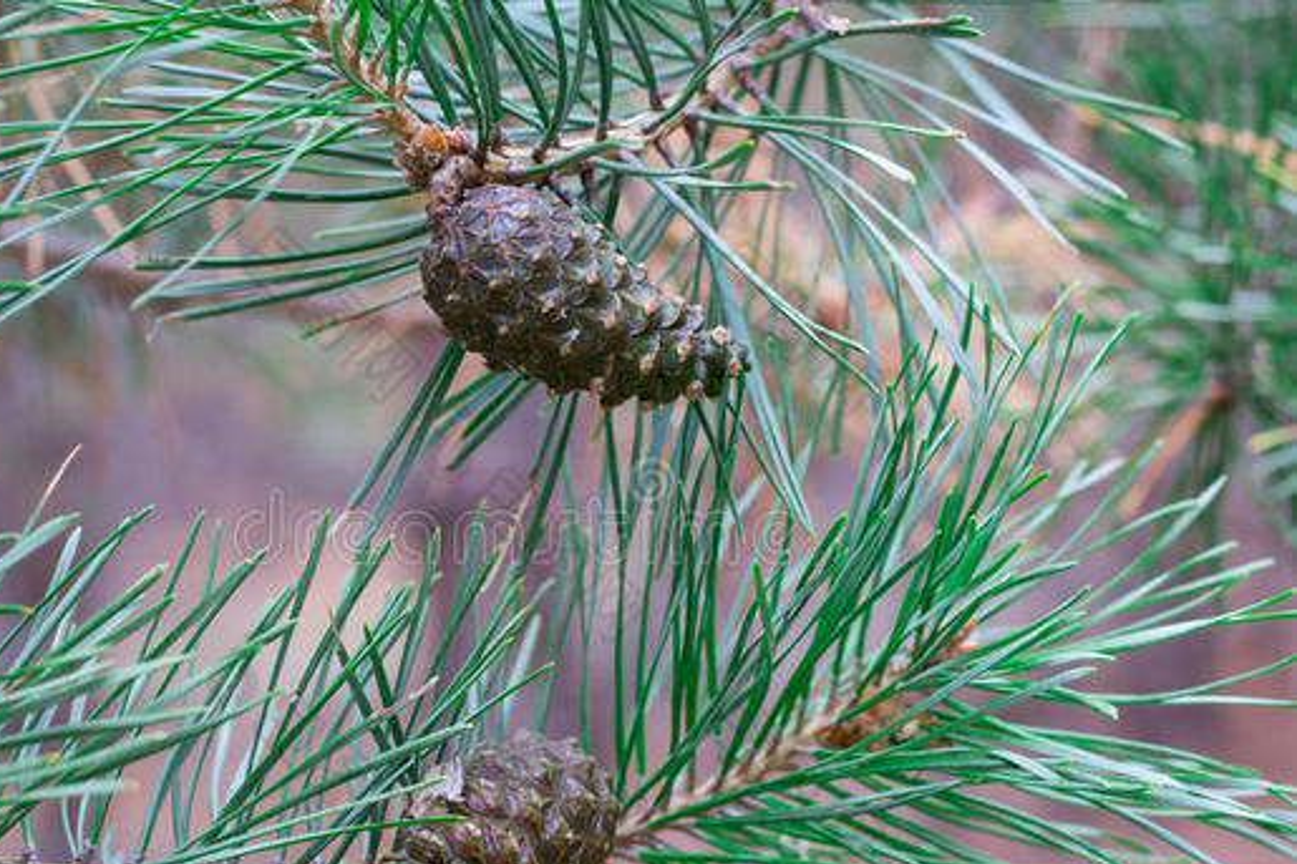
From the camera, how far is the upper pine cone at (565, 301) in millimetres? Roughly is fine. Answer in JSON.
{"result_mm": 234}
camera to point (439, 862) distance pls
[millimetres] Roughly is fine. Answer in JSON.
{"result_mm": 239}
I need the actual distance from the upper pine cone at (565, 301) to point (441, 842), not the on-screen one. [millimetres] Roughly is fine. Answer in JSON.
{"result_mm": 71}
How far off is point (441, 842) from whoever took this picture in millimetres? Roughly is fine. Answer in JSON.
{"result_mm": 239}
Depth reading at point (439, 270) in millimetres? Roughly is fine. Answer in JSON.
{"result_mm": 235}
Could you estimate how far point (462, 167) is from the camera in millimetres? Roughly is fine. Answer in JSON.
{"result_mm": 240}
